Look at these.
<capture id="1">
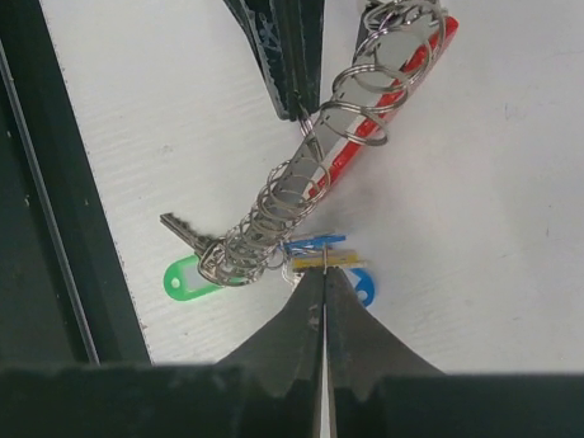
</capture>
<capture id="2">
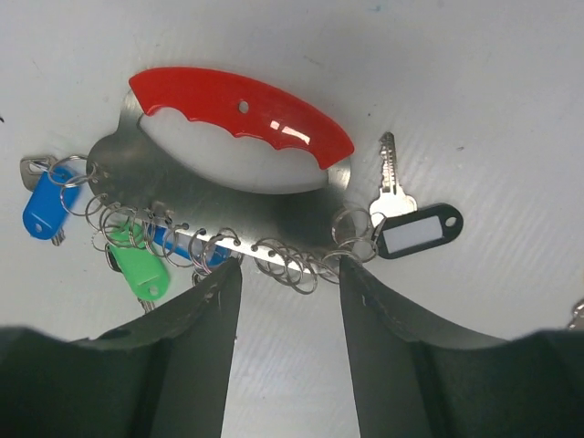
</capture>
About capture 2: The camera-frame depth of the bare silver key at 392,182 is 18.4 cm.
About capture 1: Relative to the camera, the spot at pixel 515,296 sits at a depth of 25.3 cm.
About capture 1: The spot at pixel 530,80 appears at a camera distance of 25.9 cm.
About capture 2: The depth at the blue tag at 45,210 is 19.9 cm.
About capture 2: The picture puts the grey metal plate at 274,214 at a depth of 19.3 cm.
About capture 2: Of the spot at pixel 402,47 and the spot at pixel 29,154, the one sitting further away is the spot at pixel 29,154.
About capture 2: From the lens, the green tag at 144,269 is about 20.5 cm away.
